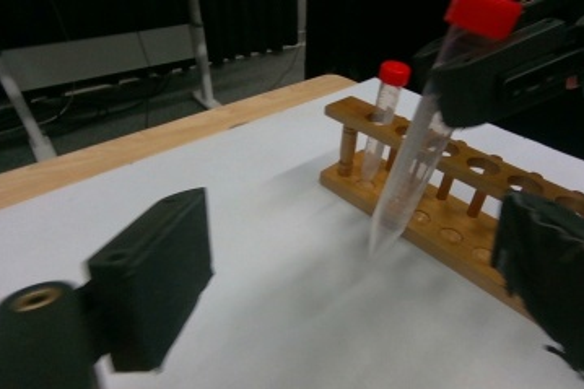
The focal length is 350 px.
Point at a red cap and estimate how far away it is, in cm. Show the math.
Pixel: (485, 17)
Edges: (446, 19), (516, 19)
Size in pixels = 516 - 446 = 70 px
Physical size: about 2.1 cm
Distance from the camera = focal length * physical size / size in pixels = 350 * 2.1 / 70 = 10.5 cm
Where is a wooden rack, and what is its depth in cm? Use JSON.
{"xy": [451, 230], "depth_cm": 29.6}
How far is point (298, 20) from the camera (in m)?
2.534
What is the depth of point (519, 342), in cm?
23.5
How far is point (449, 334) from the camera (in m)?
0.237
